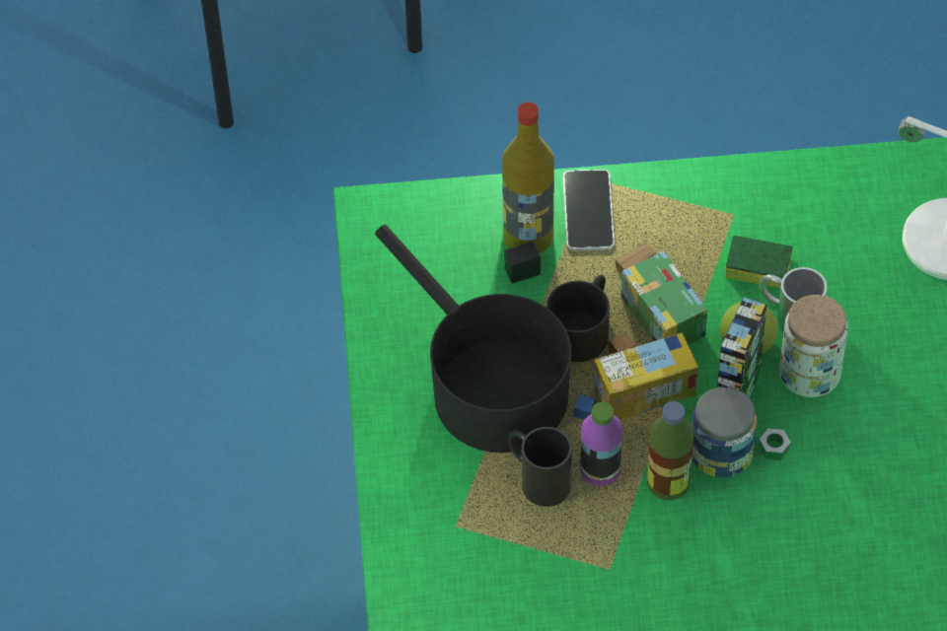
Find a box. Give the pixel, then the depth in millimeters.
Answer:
(743, 348), 4071 millimeters

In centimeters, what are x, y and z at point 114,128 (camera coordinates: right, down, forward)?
(-64.7, -33.7, 530.8)

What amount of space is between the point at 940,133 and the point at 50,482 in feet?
5.331

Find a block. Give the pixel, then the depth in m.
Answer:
(583, 406), 4.209 m

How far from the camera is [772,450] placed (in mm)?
4167

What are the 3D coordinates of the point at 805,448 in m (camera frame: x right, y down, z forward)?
(0.473, 0.189, 4.192)

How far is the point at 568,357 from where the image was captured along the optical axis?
13.688 ft

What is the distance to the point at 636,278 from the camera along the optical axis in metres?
4.280

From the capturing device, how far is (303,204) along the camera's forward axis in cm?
520.4

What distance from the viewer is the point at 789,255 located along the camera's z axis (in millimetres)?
4344

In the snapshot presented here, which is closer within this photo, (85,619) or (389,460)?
(389,460)

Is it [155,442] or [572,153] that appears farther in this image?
[572,153]

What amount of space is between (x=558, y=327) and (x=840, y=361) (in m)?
0.405

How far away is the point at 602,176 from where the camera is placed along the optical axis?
4462mm

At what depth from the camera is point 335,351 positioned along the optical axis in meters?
5.026

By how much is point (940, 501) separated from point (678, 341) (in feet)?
1.421

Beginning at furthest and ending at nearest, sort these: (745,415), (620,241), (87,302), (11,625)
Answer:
(87,302), (11,625), (620,241), (745,415)

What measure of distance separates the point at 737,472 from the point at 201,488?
109.3 centimetres

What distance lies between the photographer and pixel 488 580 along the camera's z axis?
4079mm
